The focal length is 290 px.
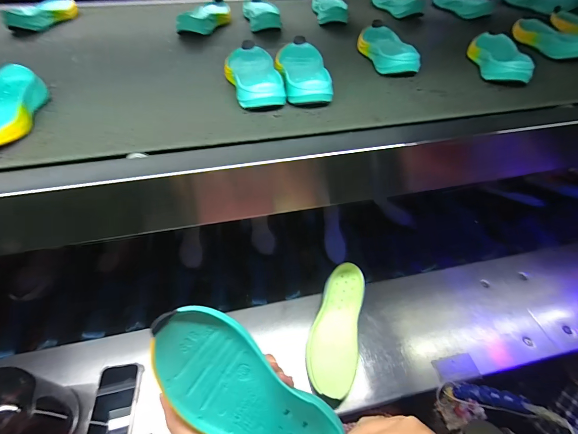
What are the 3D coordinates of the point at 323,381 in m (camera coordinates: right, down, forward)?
(0.065, 0.306, 0.544)

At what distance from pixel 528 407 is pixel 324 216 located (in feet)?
1.801

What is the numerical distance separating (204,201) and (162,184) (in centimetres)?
10.9

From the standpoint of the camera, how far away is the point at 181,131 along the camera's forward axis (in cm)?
40.5

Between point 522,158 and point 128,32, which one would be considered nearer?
point 128,32

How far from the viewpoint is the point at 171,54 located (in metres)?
0.593

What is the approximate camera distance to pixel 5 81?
1.391 feet

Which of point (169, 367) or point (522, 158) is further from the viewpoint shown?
point (522, 158)

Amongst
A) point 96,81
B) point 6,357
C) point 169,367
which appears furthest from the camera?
point 6,357

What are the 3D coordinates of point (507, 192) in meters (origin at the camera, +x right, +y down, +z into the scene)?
(0.854, -0.096, 1.143)

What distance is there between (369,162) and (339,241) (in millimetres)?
239

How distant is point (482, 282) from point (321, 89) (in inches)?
24.82

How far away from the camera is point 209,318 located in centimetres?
26.9

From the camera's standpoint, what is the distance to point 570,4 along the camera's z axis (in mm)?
808

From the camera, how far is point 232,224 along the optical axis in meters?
0.880

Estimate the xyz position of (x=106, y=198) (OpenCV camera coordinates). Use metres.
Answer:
(-0.390, -0.040, 0.626)

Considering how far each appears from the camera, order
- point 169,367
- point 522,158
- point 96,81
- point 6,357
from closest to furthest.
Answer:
point 169,367 < point 96,81 < point 6,357 < point 522,158

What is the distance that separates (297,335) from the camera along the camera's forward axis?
630 mm

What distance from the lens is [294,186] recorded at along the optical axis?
2.583ft

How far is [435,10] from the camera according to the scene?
2.675ft

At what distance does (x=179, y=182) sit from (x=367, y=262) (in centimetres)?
54.9

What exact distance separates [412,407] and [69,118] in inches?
32.60

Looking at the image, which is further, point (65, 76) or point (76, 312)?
point (76, 312)
